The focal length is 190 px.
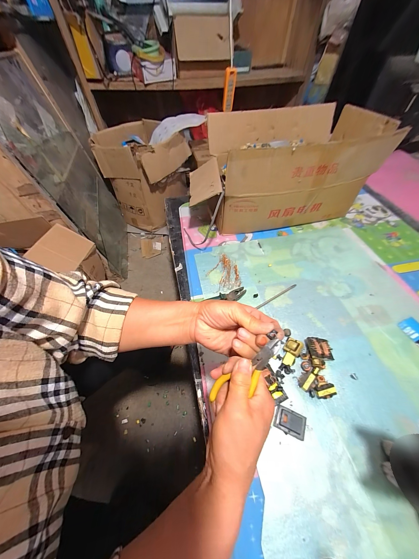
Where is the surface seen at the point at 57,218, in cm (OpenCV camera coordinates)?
(-52.4, -20.8, 64.6)

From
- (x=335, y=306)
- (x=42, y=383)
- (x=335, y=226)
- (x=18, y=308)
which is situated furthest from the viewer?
(x=335, y=226)

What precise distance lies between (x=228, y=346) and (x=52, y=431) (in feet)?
0.736

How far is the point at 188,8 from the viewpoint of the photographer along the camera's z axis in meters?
0.934

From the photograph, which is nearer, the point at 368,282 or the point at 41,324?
the point at 41,324

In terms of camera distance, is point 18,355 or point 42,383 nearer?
point 18,355

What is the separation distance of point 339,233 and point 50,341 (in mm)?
902

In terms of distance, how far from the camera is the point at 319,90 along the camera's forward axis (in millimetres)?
1186

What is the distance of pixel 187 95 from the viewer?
1121mm

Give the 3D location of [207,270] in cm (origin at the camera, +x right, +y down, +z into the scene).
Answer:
(-0.7, -2.9, 63.6)

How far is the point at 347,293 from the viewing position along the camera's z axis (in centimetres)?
56.5

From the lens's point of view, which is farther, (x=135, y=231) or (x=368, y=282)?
(x=135, y=231)

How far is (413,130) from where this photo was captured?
1162 millimetres

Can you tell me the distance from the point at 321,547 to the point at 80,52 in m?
1.698

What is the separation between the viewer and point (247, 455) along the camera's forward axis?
173 mm

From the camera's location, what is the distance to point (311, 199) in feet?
2.112

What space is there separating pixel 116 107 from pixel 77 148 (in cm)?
35.8

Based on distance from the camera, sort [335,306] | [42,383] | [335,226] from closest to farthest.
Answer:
1. [42,383]
2. [335,306]
3. [335,226]

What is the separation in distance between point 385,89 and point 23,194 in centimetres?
162.6

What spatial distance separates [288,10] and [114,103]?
1118 mm

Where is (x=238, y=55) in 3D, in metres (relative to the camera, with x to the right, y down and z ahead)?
(0.165, -1.273, 1.076)

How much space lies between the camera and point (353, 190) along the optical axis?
668 mm

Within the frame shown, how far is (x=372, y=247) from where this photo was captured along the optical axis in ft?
2.220
